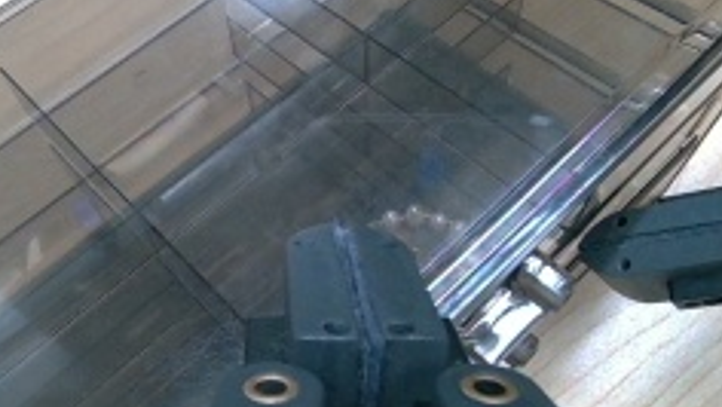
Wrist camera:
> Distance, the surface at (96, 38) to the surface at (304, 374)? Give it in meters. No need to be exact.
0.15 m
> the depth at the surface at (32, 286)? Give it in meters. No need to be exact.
0.22 m
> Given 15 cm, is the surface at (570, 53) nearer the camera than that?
no
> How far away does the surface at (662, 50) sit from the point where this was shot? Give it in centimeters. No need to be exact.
15 cm
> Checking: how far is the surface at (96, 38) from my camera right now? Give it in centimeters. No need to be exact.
18 cm
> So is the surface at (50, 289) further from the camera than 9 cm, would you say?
yes
